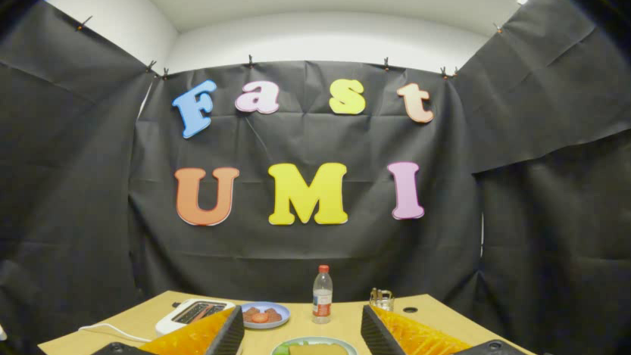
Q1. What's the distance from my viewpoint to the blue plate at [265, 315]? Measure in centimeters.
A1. About 65.5 cm.

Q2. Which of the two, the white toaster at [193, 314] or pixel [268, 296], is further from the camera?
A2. Pixel [268, 296].

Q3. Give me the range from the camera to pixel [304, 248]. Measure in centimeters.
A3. About 101.6 cm.

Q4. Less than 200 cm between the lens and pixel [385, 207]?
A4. Yep.

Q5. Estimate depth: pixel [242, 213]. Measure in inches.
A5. About 40.5 in.

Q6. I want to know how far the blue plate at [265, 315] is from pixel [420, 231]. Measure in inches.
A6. About 31.7 in.

